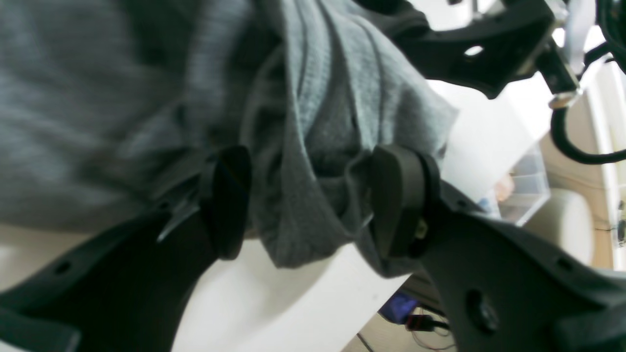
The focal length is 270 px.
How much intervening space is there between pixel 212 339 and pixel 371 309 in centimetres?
12.0

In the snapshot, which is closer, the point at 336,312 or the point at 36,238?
the point at 36,238

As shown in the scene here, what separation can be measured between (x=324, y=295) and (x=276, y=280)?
0.040 metres

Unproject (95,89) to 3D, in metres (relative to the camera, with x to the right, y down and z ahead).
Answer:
(-0.104, -0.042, 0.123)

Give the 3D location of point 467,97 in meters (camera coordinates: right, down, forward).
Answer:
(0.158, -0.086, 0.279)

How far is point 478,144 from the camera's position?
0.286m

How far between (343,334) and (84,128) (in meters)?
0.199

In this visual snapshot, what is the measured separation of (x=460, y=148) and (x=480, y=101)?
0.066 meters

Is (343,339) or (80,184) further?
(343,339)

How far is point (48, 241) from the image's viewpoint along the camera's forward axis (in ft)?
0.383

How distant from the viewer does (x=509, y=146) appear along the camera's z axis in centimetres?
31.6

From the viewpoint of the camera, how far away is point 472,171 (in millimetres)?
279

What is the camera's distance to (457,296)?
2.87 inches

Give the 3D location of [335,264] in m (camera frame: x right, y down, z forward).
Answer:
(0.012, 0.063, 0.196)

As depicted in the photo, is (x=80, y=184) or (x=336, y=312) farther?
(x=336, y=312)

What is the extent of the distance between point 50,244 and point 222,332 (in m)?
0.095

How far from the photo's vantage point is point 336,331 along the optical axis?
19.0cm

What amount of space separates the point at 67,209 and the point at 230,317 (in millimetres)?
99

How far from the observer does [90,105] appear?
122 mm

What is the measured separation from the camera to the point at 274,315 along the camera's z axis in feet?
0.554

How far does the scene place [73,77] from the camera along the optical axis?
0.119 m
